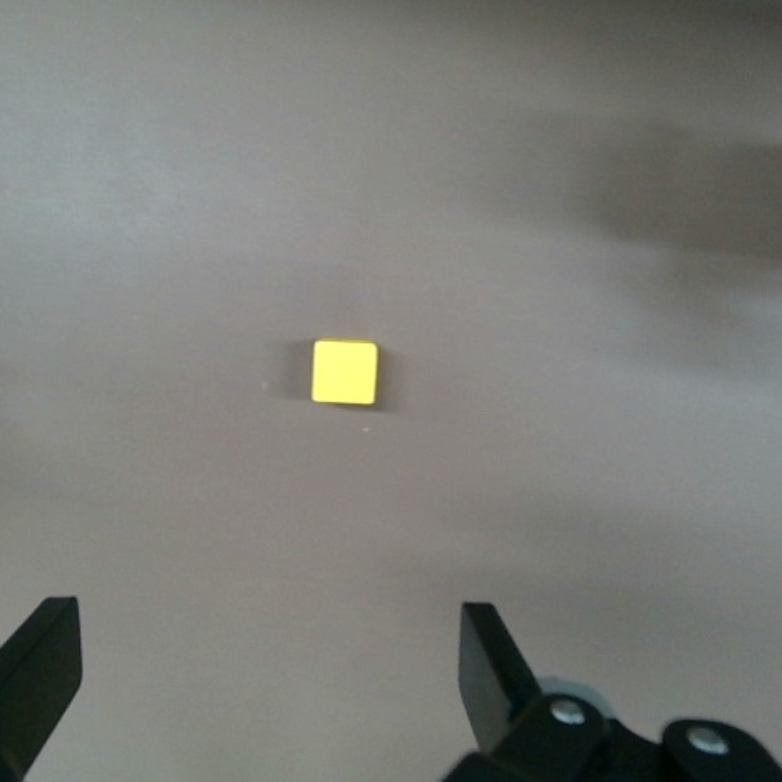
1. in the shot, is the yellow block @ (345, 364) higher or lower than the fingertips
higher
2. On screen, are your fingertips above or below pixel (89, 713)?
above
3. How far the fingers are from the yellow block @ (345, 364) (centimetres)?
37.1 cm
